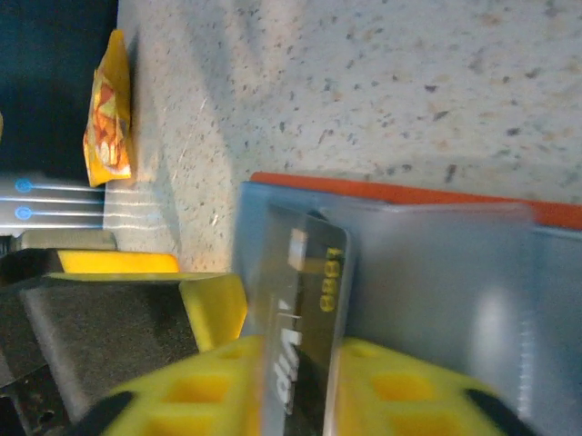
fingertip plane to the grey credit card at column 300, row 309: 0.9 centimeters
